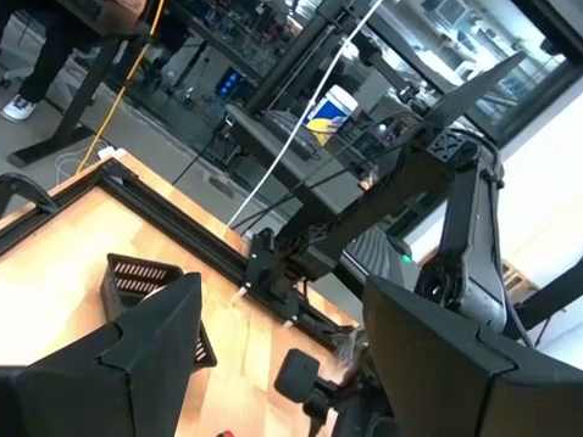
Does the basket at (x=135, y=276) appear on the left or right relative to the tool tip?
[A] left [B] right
[A] left
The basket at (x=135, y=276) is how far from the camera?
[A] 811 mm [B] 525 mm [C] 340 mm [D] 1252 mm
[B] 525 mm
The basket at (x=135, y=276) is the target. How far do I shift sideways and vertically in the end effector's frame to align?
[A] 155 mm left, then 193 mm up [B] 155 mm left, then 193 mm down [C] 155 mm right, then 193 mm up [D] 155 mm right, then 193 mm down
[B] 155 mm left, then 193 mm down
